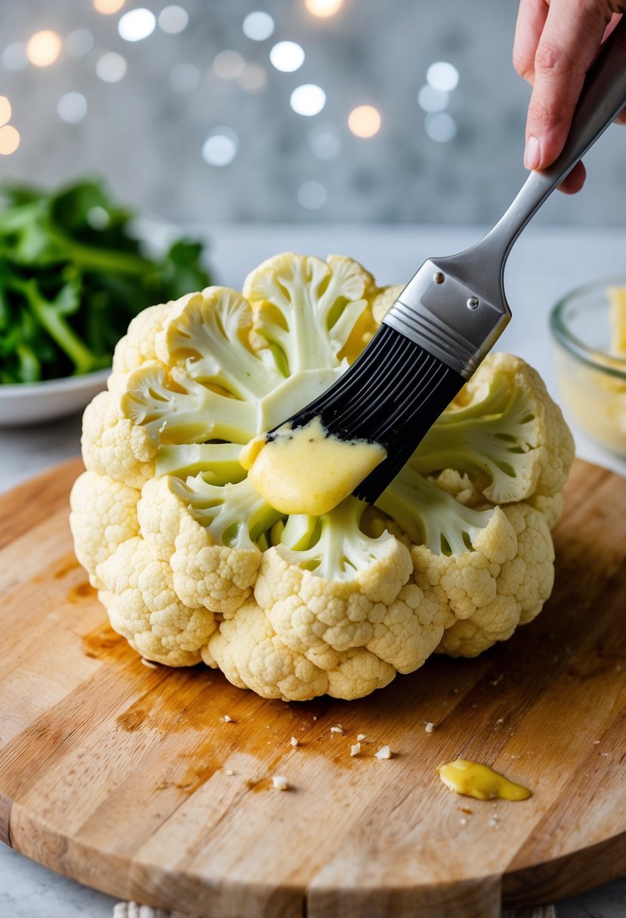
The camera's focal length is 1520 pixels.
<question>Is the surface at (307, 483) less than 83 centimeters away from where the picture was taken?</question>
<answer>Yes.</answer>
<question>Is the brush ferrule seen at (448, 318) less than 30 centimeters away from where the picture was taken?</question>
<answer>No.</answer>
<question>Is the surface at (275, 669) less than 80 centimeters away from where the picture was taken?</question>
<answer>Yes.</answer>
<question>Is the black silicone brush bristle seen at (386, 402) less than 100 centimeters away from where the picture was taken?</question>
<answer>Yes.</answer>
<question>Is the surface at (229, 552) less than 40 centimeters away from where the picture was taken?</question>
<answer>No.</answer>
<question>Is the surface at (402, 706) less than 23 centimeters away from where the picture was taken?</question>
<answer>No.</answer>
